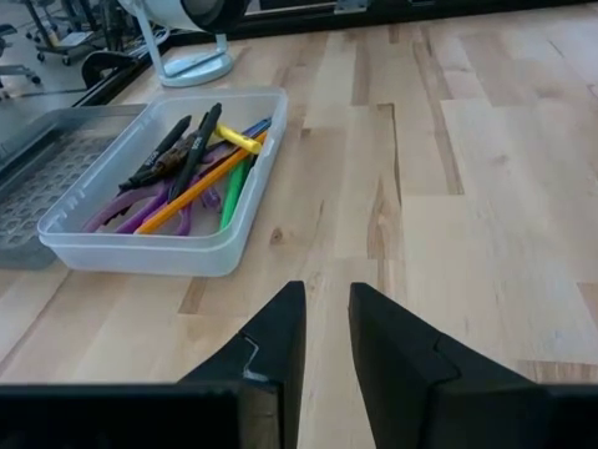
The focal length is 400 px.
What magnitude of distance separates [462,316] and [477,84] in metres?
0.292

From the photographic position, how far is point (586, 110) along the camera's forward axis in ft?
1.139

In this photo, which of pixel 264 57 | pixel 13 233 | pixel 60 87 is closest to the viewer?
pixel 13 233

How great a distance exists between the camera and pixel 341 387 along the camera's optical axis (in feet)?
0.622

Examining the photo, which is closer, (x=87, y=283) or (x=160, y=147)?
(x=87, y=283)

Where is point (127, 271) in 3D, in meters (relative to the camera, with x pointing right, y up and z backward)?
(-0.114, -0.031, -0.266)

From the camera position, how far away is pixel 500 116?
35.9 cm

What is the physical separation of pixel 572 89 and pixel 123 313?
0.425 metres

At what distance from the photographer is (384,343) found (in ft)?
0.249

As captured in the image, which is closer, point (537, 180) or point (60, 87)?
point (537, 180)

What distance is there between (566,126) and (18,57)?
4102mm

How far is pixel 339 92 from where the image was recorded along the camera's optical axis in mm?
441

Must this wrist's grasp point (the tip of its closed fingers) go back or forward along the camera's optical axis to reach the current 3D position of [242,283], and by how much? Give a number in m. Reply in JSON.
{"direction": "forward", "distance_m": 0.138}

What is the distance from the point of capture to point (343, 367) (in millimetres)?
197

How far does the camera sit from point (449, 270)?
0.236m

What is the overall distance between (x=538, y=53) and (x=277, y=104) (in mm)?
300

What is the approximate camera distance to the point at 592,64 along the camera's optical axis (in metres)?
0.413

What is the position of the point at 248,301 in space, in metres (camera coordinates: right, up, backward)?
(-0.030, -0.045, -0.237)

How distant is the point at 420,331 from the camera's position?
0.249 ft

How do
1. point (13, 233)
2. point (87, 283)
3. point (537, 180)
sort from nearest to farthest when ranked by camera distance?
point (87, 283)
point (537, 180)
point (13, 233)

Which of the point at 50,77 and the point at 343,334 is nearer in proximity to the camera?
the point at 343,334

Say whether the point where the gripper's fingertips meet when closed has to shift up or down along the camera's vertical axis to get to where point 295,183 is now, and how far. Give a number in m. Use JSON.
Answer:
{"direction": "up", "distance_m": 0.052}

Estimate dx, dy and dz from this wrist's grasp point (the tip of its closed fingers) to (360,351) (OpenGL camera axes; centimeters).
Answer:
(0.6, -0.9, 1.8)

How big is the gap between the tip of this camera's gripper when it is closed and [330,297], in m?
0.124

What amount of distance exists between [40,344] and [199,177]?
158mm

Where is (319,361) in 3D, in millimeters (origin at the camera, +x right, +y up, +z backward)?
(10, -68, -201)

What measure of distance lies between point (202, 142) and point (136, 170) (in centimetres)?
6.7
